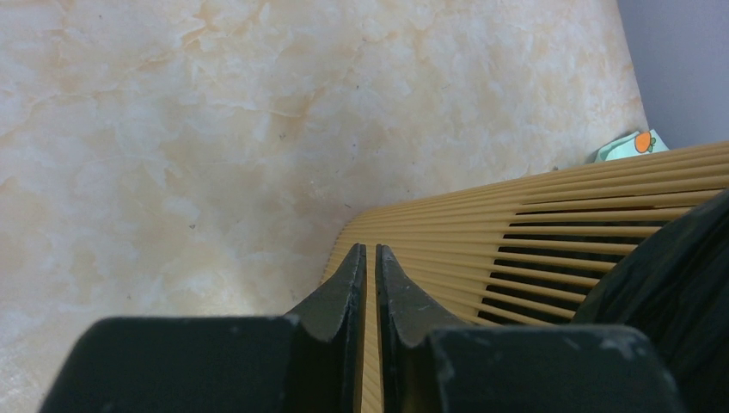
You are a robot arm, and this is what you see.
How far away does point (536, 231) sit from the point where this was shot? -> 18.4 cm.
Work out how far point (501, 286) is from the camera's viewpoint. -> 18.0 cm.
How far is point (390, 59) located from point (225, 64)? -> 15.5 cm.
